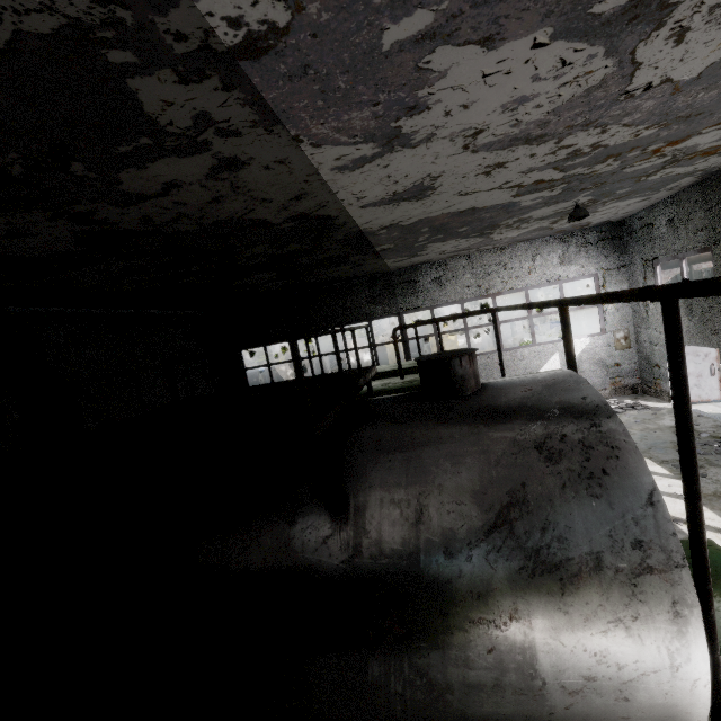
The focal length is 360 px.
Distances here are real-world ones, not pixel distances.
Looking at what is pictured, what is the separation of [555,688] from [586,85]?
5.93m

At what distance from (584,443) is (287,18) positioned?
4.04m

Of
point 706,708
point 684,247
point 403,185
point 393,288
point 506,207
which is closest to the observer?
point 706,708

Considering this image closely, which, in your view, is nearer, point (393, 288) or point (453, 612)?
point (453, 612)

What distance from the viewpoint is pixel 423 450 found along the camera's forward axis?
3533 millimetres

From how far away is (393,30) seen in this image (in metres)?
2.82

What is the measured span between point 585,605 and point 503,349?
1359 centimetres

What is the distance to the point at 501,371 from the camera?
10602 millimetres

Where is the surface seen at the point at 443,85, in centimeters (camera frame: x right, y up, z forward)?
(83, 275, 360)

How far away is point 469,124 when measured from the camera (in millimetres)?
4473

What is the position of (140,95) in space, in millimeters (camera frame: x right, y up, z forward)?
(-1815, 2186, 2971)

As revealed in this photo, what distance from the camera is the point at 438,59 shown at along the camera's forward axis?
322 centimetres

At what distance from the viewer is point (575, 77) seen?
12.8 feet

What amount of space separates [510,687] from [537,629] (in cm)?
57

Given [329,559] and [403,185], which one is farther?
[403,185]

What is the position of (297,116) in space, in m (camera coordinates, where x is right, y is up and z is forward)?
(-0.63, 2.47, 3.66)

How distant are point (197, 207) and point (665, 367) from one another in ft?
50.7

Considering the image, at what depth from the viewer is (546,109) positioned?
4480 mm

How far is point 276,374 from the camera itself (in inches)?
928

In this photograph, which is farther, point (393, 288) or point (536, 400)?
point (393, 288)

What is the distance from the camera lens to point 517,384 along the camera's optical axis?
409 centimetres

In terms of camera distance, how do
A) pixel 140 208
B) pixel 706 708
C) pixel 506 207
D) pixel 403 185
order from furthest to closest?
pixel 506 207 > pixel 403 185 > pixel 140 208 > pixel 706 708

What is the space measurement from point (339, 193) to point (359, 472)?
4484 mm
